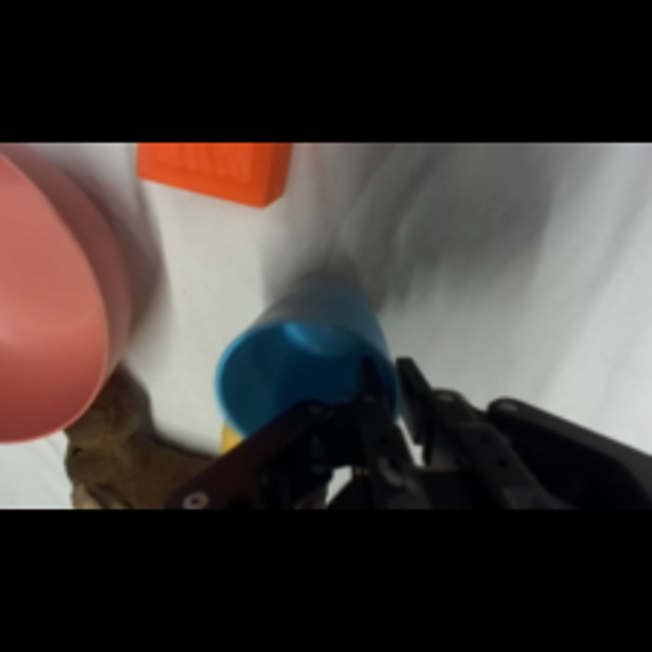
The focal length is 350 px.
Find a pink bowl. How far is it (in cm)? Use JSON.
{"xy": [65, 289], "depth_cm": 22.5}
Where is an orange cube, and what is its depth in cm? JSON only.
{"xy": [245, 173], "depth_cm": 14.2}
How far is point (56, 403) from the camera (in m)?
0.211
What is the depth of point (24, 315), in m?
0.234
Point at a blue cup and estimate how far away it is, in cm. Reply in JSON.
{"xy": [309, 344], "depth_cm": 21.5}
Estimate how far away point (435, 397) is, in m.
0.116
